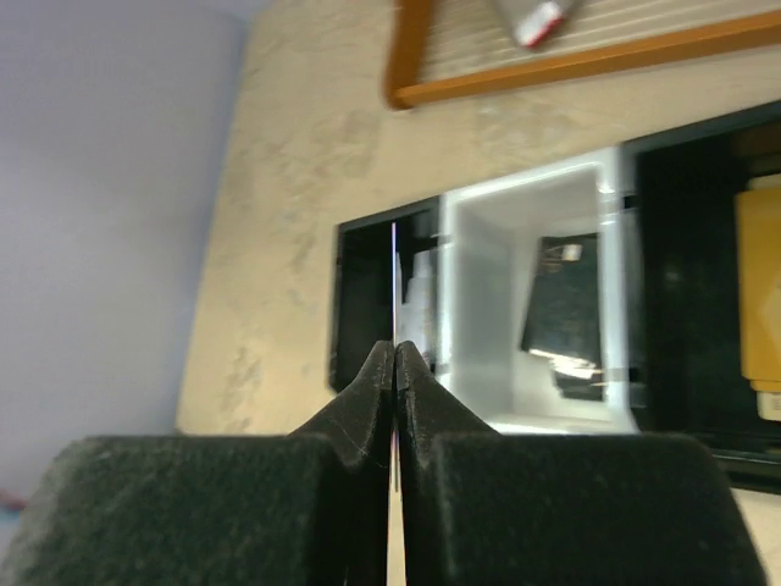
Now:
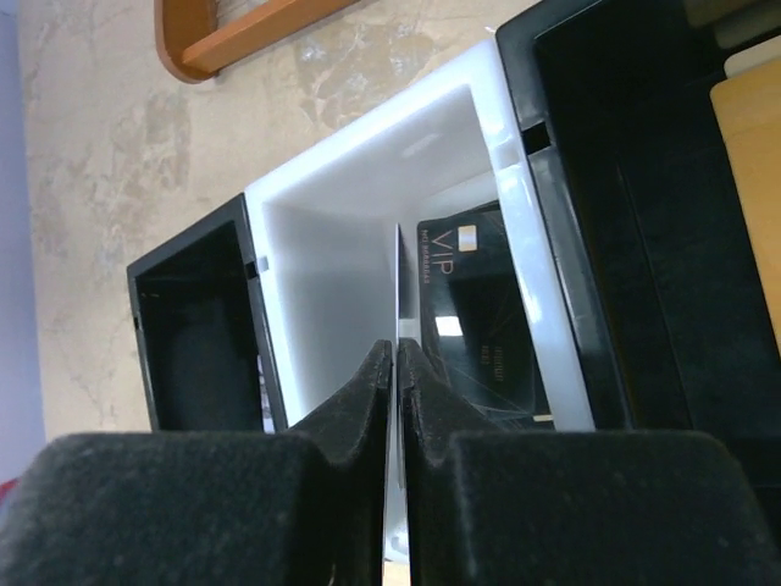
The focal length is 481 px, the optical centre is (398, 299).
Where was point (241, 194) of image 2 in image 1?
[441, 195]
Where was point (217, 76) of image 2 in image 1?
[411, 109]
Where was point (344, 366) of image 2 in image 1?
[476, 313]
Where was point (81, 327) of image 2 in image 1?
[246, 265]
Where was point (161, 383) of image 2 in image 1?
[341, 305]
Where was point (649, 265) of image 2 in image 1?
[684, 291]
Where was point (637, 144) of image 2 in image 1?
[694, 216]
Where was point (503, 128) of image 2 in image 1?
[611, 193]
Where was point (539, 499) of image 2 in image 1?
on the gripper
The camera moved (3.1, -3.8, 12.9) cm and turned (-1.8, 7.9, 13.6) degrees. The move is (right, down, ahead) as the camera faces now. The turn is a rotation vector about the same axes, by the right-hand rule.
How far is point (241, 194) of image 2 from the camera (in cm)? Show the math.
Match in image 1: (441, 195)
Lens distortion: small
Without the rotation = (441, 195) rotated by (1.8, -7.9, -13.6) degrees = (348, 180)
Shift in x = 348 - 241 = 107 px
Pixels from centre = 348 - 398 = -50 px
Depth = (focal length × move right - pixels from centre × move ahead) / shift = (481 × 3.1 - (-50) × 12.9) / 107 = (1491.1 - (-645)) / 107 = 2136.1 / 107 = 20.0 cm
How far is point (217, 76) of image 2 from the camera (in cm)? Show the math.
Match in image 1: (411, 109)
Lens distortion: small
Without the rotation = (411, 109) rotated by (1.8, -7.9, -13.6) degrees = (297, 99)
Shift in x = 297 - 217 = 80 px
Pixels from centre = 297 - 398 = -101 px
Depth = (focal length × move right - pixels from centre × move ahead) / shift = (481 × 3.1 - (-101) × 12.9) / 80 = (1491.1 - (-1302.9)) / 80 = 2794 / 80 = 34.9 cm
